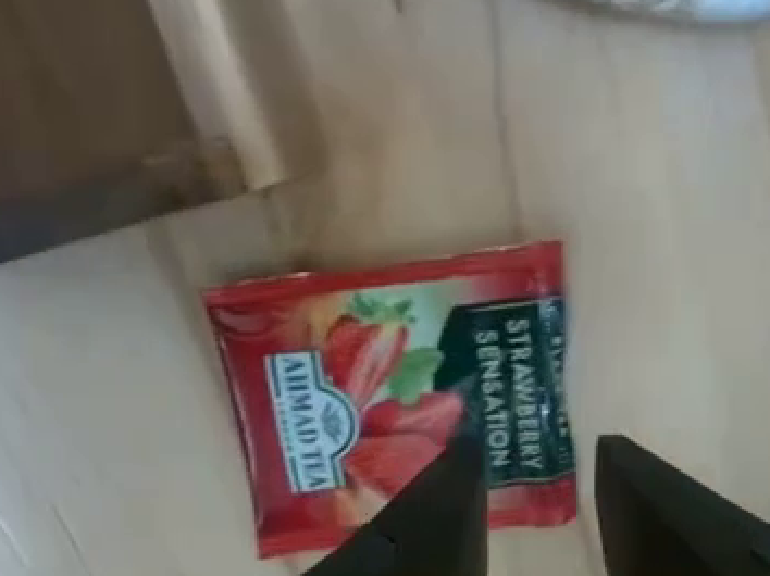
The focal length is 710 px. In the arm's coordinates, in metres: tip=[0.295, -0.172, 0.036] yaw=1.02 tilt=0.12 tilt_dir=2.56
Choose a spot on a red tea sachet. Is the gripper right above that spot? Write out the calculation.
Red tea sachet: at (392, 361)
Spot straight below the gripper: (522, 375)
Error right in the picture ~ -0.028 m
Error up in the picture ~ 0.004 m
Picture right, in the arm's axes = (cos(yaw), sin(yaw)) = (cos(1.02), sin(1.02)) = (0.523, 0.852)
Picture up, in the arm's axes = (-sin(yaw), cos(yaw)) = (-0.852, 0.523)
Move = error right * picture right + error up * picture up = -0.028 * (0.523, 0.852) + 0.004 * (-0.852, 0.523) = (-0.018, -0.022) m
New position = tip + move = (0.295, -0.172) + (-0.018, -0.022) = (0.277, -0.194) m
Length of the move = sqrt((-0.018)**2 + (-0.022)**2) = 0.028 m
Lined up (within 0.02 m)? 0.028 >= 0.02, so no
